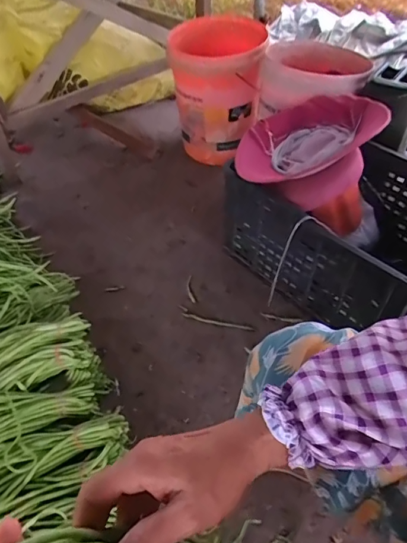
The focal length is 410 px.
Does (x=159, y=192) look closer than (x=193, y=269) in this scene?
No

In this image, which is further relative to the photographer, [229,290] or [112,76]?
[112,76]

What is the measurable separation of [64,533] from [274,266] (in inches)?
32.09

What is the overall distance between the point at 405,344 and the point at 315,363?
0.238 feet

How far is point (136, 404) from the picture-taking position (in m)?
0.83

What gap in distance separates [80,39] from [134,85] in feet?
0.95

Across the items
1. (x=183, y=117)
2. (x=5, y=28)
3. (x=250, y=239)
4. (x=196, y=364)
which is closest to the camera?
(x=196, y=364)

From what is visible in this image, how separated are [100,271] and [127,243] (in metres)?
0.13

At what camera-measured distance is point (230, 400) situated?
0.83m

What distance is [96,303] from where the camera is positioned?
3.379ft

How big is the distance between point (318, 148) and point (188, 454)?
0.86 m

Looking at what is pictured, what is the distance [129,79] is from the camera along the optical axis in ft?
4.98

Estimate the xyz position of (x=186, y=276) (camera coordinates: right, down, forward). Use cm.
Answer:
(-4.4, 1.3, 106.7)

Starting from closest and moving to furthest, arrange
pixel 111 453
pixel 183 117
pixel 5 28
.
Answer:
pixel 111 453 < pixel 5 28 < pixel 183 117

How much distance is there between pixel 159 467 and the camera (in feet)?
0.87

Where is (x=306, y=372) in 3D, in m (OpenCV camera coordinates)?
(0.075, 0.073, 0.298)

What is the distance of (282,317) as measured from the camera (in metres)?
0.98

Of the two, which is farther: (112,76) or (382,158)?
(112,76)

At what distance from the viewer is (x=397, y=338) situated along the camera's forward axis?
12.79 inches

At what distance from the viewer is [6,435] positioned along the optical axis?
0.67 m

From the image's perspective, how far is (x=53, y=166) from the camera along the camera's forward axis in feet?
4.54

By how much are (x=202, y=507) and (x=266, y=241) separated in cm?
76.7

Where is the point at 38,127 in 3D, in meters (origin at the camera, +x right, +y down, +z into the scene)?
(-0.631, -0.551, 1.575)
